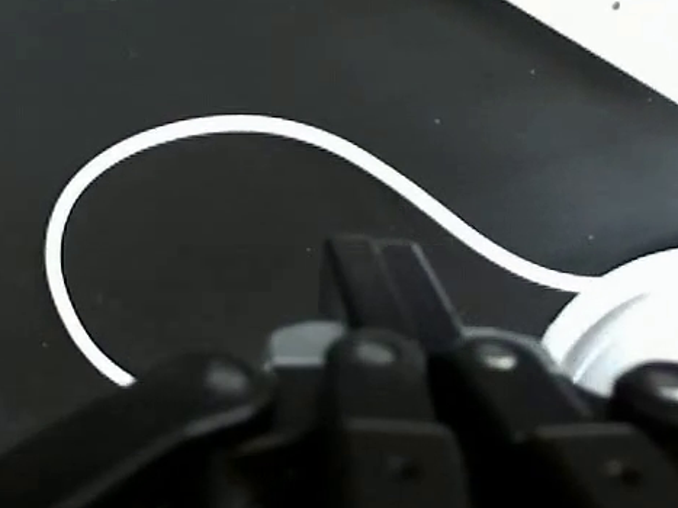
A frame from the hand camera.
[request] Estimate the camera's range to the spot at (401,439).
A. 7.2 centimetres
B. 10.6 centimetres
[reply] B
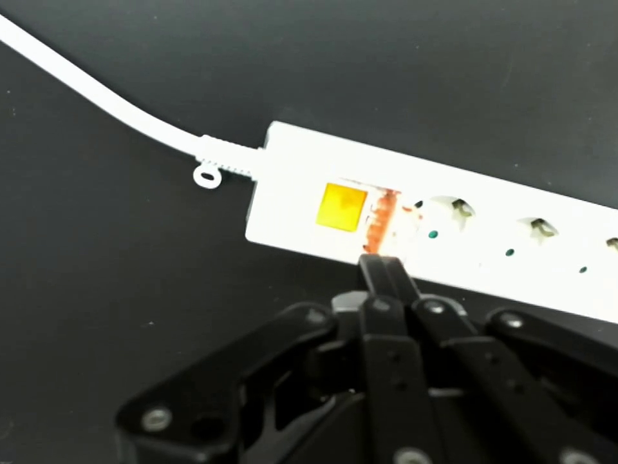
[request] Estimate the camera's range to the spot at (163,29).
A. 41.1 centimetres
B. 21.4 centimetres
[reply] B
